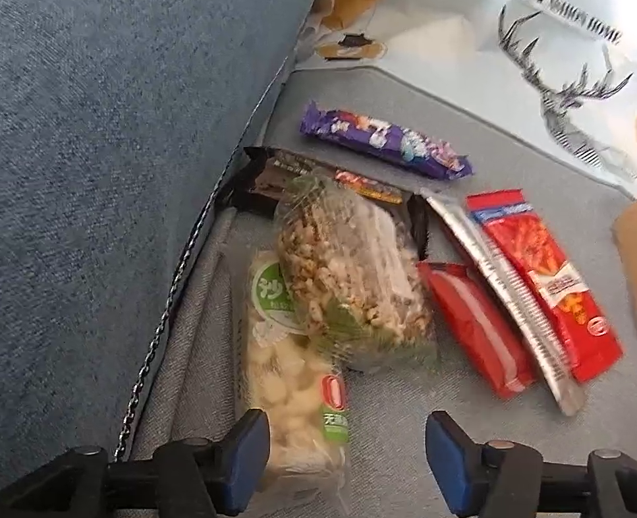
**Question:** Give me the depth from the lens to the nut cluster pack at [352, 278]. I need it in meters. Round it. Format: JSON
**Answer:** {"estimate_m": 0.20}

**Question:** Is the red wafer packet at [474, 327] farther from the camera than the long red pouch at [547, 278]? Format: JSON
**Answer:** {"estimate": false}

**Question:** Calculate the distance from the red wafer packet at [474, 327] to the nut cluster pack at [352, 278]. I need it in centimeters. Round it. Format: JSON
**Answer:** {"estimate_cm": 8}

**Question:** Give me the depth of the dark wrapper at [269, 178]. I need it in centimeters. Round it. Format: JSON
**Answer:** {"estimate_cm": 27}

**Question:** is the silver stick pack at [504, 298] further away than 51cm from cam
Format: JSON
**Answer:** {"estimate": false}

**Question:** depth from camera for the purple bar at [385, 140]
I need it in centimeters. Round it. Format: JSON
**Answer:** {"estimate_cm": 31}

